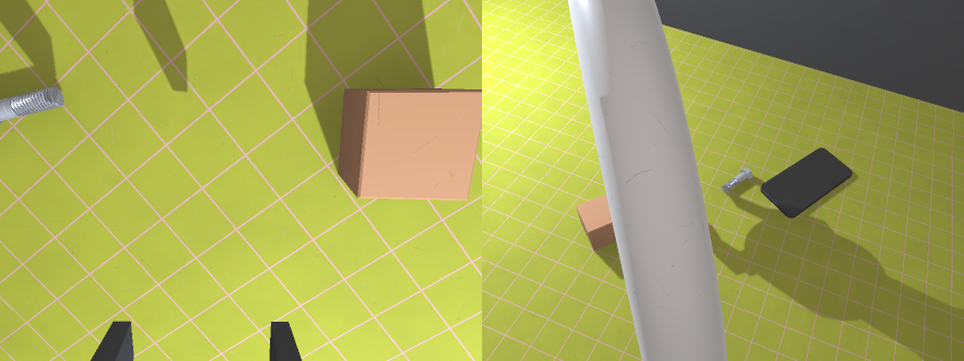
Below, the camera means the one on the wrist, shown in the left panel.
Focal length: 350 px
Prompt: From the viewpoint of this shot, is the cube at x=410, y=142 under 2.9 inches away? (yes/no)
Response: no

Prompt: For pixel x=1, y=248 and pixel x=245, y=53, whose distance to the camera is larger?
Response: pixel x=1, y=248

Prompt: How much distance separates the camera from pixel x=264, y=230? Use inches.
Response: 8.7

Prompt: Judging by depth only, is pixel x=201, y=181 nearer to the viewer than pixel x=325, y=2? (yes/no)
Response: no

